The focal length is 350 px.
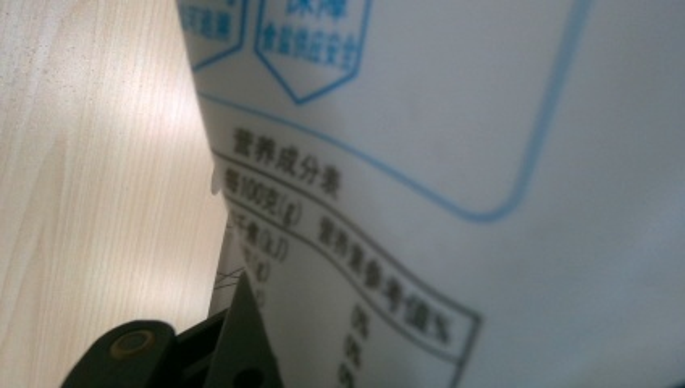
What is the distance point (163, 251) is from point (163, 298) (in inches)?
2.36

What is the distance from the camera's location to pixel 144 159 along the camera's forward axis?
253 millimetres

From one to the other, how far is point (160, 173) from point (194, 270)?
0.589 ft

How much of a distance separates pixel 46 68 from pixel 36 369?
0.164 m

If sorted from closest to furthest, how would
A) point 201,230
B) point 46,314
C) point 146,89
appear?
point 46,314
point 146,89
point 201,230

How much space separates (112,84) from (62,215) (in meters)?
0.077

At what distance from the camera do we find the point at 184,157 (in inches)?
12.81

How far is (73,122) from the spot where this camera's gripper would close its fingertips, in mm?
164

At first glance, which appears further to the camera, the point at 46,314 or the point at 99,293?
the point at 99,293

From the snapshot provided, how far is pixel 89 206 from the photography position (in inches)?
8.05

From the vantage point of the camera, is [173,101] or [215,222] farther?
[215,222]

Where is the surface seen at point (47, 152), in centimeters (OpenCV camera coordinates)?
(-13.9, -2.0, 16.5)

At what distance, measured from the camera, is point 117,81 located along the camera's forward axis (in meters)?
0.202

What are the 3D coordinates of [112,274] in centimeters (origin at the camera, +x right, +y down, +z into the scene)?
(-16.2, 5.6, 24.6)

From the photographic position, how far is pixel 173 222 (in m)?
0.331

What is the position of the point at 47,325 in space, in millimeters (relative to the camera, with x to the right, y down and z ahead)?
(-164, 73, 195)

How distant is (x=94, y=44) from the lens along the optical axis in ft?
0.582

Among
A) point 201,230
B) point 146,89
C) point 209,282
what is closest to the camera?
point 146,89

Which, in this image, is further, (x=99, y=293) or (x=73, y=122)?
(x=99, y=293)

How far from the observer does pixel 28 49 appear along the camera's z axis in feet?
0.464

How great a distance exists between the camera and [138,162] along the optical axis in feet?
0.806

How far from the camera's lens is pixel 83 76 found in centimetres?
17.5

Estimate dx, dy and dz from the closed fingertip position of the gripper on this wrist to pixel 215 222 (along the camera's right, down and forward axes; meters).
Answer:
(-0.175, 0.028, 0.352)

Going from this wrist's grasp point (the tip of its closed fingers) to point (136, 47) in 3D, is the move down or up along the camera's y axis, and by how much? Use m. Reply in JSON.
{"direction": "up", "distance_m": 0.099}

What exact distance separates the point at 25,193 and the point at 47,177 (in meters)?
0.013

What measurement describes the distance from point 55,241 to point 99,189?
3.8 cm
